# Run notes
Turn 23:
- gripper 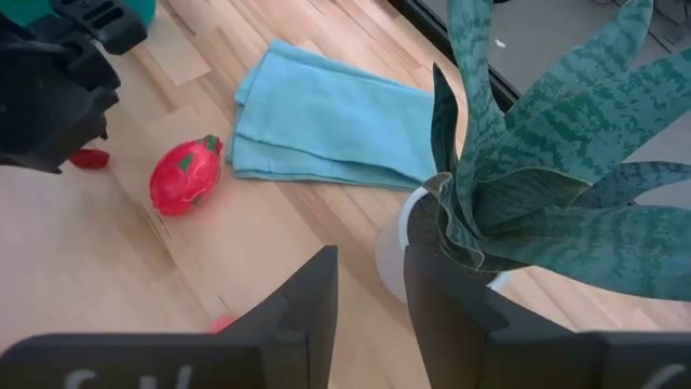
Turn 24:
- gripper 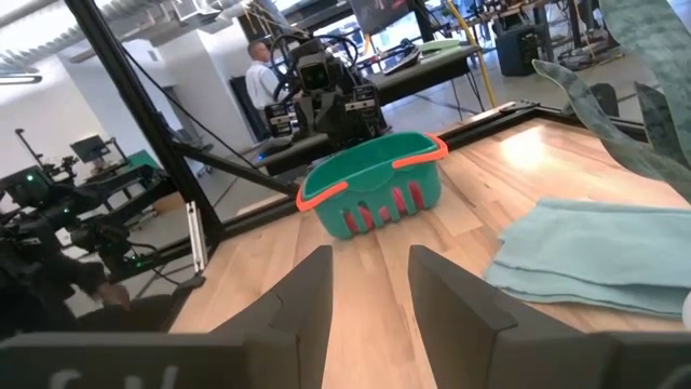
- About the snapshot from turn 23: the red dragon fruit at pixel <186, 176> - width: 4.7 centimeters
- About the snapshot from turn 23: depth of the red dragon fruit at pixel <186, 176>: 27.9 centimeters
